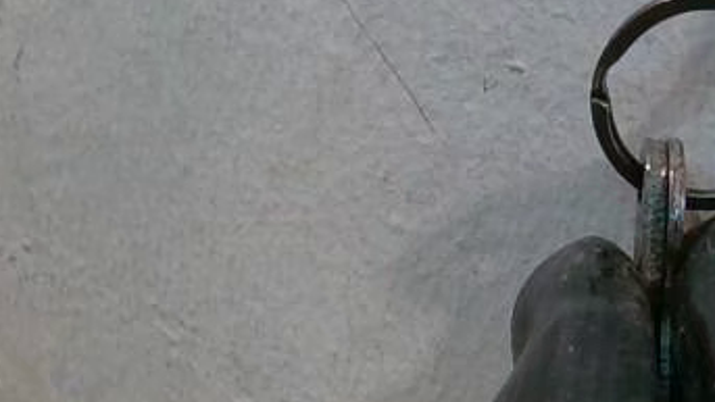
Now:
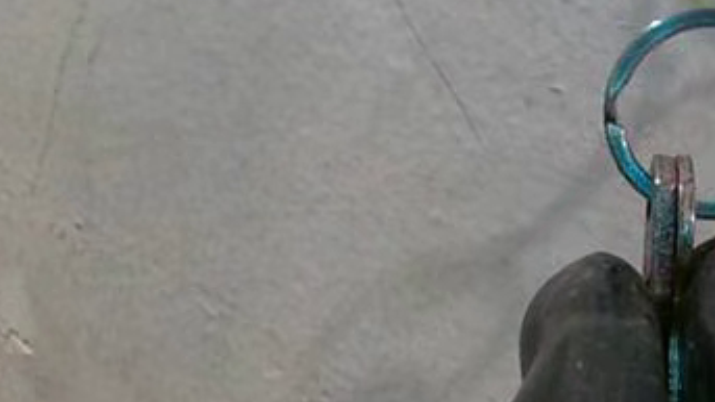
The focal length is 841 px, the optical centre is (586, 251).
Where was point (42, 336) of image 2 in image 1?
[7, 366]
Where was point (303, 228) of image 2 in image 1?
[255, 240]
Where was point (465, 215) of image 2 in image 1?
[428, 219]
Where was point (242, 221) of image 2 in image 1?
[192, 236]
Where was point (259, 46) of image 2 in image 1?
[186, 39]
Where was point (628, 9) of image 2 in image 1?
out of view
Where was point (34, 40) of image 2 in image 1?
out of view
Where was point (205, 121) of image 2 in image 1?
[140, 127]
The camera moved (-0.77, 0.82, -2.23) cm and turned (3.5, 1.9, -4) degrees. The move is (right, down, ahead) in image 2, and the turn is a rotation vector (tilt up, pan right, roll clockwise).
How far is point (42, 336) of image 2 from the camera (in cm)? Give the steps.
Match in image 1: (7, 366)
Lens distortion: small
Corrected for the turn = (7, 366) rotated by (-3.5, -1.9, 4) degrees = (-49, 379)
Disparity in x = -49 - 42 = -91 px
Pixels from centre = -49 - 586 = -635 px
Depth = (focal length × move right - pixels from centre × move ahead) / disparity = (841 × (-0.77) - (-635) × (-2.23)) / (-91) = (-647.57 - 1416.05) / (-91) = -2063.62 / (-91) = 22.7 cm
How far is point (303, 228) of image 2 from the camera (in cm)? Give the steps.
Match in image 1: (255, 240)
Lens distortion: small
Corrected for the turn = (255, 240) rotated by (-3.5, -1.9, 4) degrees = (222, 267)
Disparity in x = 222 - 303 = -81 px
Pixels from centre = 222 - 586 = -364 px
Depth = (focal length × move right - pixels from centre × move ahead) / disparity = (841 × (-0.77) - (-364) × (-2.23)) / (-81) = (-647.57 - 811.72) / (-81) = -1459.29 / (-81) = 18.0 cm
